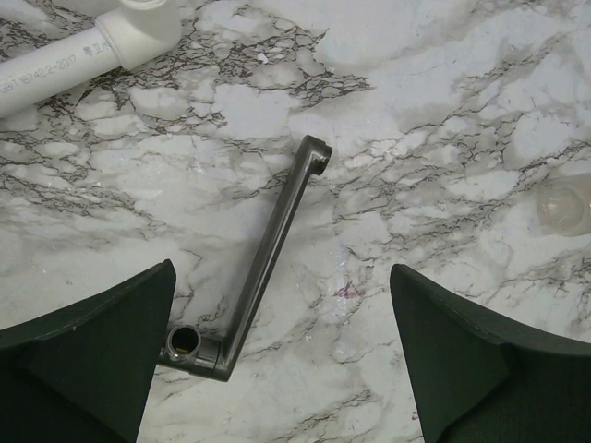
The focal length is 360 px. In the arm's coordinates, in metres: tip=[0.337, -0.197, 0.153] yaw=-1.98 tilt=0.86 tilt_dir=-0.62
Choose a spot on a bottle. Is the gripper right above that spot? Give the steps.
Bottle: pixel (563, 205)
Going straight down, the gripper lands at: (248, 242)
Error right in the picture: about 0.276 m
Error up in the picture: about 0.029 m
Picture right, in the arm's axes = (cos(yaw), sin(yaw)) = (cos(-1.98), sin(-1.98)) = (-0.398, -0.917)
Picture up, in the arm's axes = (-sin(yaw), cos(yaw)) = (0.917, -0.398)
Move = error right * picture right + error up * picture up = 0.276 * (-0.398, -0.917) + 0.029 * (0.917, -0.398) = (-0.083, -0.265) m
New position = tip + move = (0.337, -0.197) + (-0.083, -0.265) = (0.254, -0.462) m
Length of the move = sqrt((-0.083)^2 + (-0.265)^2) = 0.278 m
Lined up (within 0.02 m)? 0.278 >= 0.02, so no
